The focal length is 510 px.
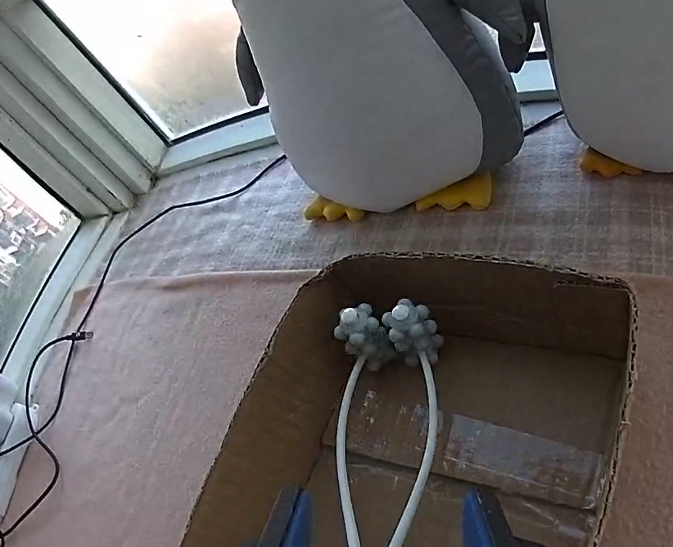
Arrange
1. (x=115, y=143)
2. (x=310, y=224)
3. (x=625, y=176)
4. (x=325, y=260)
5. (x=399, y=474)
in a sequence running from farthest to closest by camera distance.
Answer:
(x=115, y=143), (x=310, y=224), (x=325, y=260), (x=625, y=176), (x=399, y=474)

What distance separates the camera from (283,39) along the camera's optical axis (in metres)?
0.293

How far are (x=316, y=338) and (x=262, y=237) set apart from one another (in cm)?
18.1

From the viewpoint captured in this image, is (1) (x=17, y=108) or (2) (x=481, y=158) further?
(1) (x=17, y=108)

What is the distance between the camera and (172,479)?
31.9 centimetres

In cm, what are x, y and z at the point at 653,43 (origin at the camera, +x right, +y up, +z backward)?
(16.1, 13.3, -21.3)

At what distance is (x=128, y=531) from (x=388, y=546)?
0.216 meters

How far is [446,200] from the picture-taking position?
34.1 cm

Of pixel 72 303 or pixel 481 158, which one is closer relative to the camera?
pixel 481 158

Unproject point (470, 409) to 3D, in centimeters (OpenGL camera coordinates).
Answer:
(6.7, -6.7, -24.0)

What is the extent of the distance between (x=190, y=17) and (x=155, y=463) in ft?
1.369

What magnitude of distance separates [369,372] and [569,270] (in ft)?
0.430

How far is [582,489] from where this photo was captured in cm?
18.8

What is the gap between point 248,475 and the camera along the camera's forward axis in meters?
0.237

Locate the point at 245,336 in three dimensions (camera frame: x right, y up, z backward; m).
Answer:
(-0.067, -0.044, -0.366)

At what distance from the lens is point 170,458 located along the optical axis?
1.088ft

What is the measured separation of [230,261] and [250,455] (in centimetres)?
22.6

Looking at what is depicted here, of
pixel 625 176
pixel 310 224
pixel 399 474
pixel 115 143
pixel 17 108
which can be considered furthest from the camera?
pixel 115 143

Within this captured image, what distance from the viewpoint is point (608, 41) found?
0.749 ft

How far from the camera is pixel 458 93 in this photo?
0.292 m

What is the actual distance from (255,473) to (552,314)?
6.52 inches

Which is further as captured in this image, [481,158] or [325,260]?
[325,260]

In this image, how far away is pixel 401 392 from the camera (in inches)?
10.41
